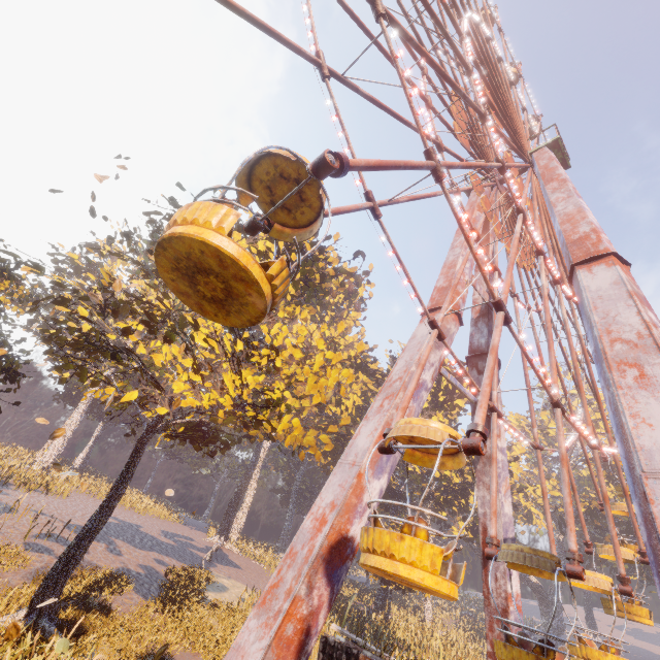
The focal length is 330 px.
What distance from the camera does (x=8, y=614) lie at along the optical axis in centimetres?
1116

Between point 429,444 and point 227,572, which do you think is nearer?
point 429,444

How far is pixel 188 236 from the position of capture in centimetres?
370

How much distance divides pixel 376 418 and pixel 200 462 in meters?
64.9

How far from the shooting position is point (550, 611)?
148 feet

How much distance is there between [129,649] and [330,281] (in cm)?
1837

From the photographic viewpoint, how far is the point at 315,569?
7.98 meters

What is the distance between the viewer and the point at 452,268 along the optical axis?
54.3 feet

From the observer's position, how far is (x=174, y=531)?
33.4 m

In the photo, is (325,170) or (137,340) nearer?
(325,170)

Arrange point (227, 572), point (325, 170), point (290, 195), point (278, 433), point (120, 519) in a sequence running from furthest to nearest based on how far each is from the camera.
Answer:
point (120, 519)
point (227, 572)
point (278, 433)
point (290, 195)
point (325, 170)

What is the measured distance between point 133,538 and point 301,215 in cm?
2876

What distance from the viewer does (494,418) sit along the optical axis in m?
11.9

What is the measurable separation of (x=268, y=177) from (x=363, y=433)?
8.29 m

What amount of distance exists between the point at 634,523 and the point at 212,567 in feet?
88.6

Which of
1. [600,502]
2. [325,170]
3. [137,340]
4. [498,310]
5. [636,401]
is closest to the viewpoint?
[325,170]

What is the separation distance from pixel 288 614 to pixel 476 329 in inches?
600

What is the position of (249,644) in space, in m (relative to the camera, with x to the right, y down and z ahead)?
(-1.78, 6.92, 7.27)

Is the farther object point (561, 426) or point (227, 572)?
point (227, 572)

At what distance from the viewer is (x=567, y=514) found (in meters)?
8.89

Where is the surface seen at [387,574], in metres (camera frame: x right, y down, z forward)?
(0.94, 4.02, 5.41)

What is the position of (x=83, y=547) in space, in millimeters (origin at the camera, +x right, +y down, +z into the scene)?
(-9051, 7955, 12094)

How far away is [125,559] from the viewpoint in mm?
19719
